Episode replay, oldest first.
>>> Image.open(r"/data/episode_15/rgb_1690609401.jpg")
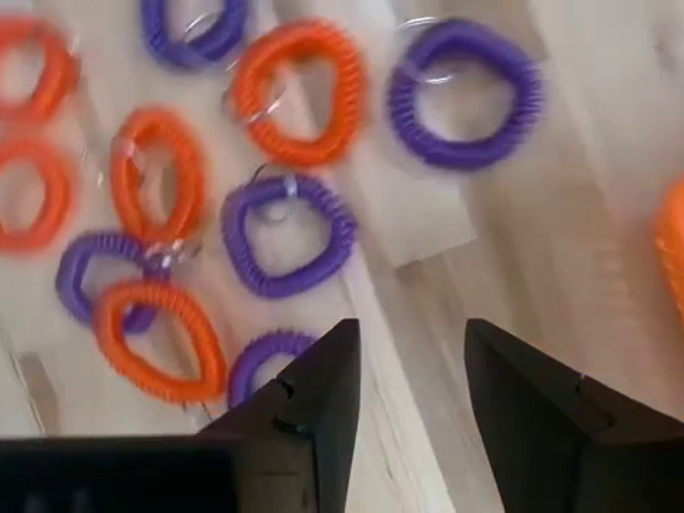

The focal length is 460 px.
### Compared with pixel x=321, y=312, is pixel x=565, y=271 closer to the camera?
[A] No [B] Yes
[B] Yes

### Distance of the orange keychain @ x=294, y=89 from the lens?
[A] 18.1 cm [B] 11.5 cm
[A] 18.1 cm

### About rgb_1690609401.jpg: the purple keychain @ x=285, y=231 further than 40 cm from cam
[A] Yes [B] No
[B] No

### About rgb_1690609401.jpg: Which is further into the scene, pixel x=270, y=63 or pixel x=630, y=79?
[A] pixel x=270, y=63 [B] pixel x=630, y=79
[A] pixel x=270, y=63

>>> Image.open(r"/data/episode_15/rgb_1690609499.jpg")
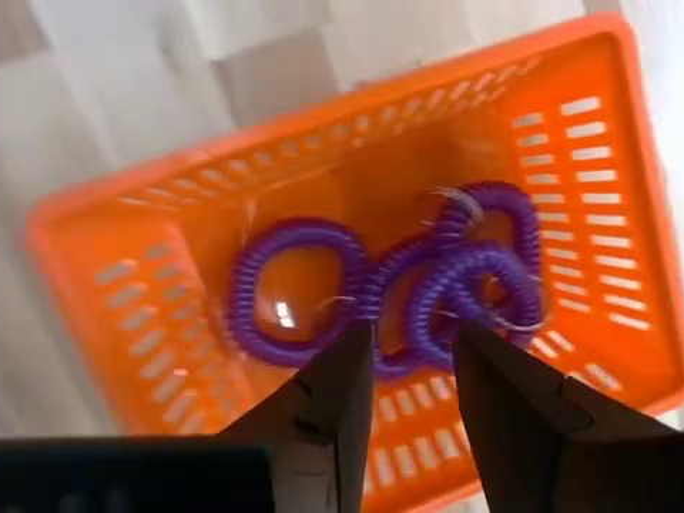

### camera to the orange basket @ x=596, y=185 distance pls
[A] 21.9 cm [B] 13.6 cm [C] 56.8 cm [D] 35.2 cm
[B] 13.6 cm

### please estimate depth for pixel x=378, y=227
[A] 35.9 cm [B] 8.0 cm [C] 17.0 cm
[C] 17.0 cm

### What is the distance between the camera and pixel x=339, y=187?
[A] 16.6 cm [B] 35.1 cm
[A] 16.6 cm

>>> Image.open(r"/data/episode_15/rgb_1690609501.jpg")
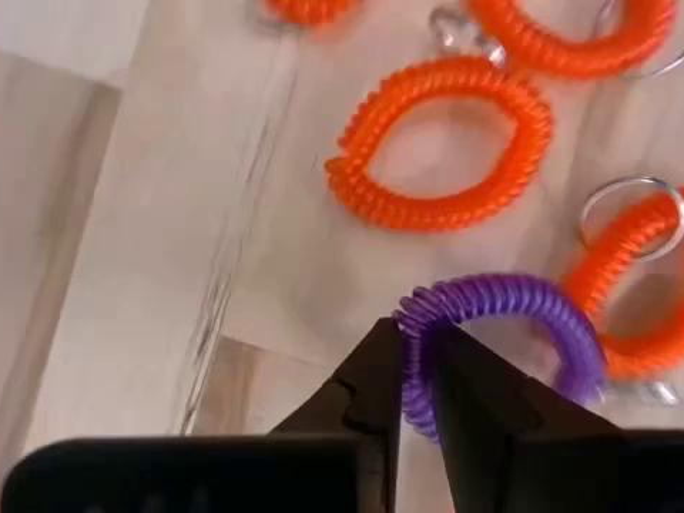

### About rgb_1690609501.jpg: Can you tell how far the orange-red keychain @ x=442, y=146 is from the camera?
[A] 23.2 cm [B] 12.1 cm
[B] 12.1 cm

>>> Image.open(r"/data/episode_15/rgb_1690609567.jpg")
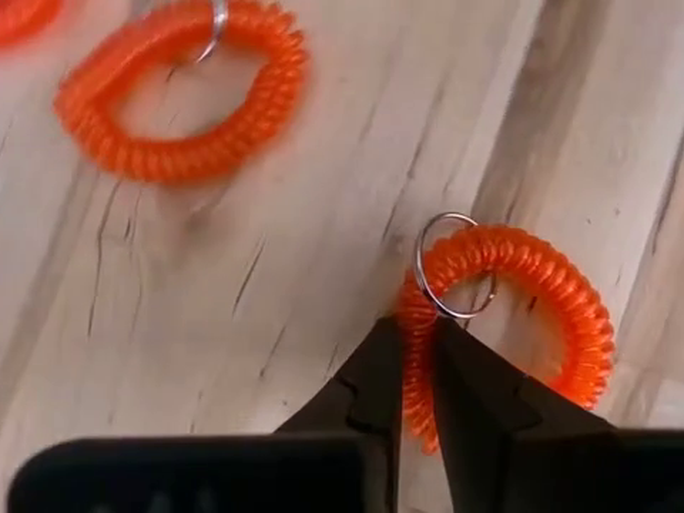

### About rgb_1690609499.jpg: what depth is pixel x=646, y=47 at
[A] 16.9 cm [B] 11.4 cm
[A] 16.9 cm

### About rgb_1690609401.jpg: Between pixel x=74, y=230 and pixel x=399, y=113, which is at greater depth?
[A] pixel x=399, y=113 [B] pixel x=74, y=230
[B] pixel x=74, y=230

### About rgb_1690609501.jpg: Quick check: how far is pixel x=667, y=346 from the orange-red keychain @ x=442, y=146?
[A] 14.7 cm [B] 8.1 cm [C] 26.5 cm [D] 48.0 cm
[B] 8.1 cm

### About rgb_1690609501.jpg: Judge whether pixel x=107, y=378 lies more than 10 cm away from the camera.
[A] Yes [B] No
[A] Yes

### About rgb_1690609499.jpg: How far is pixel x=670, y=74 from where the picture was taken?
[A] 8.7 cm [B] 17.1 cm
[B] 17.1 cm

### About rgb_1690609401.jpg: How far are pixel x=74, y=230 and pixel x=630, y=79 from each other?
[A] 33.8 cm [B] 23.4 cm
[B] 23.4 cm

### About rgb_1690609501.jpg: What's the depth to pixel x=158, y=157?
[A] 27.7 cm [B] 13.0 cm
[B] 13.0 cm

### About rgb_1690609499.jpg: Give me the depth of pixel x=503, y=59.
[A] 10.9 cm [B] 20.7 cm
[A] 10.9 cm

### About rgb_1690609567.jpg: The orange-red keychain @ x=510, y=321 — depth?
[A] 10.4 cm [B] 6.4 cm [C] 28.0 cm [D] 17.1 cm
[A] 10.4 cm

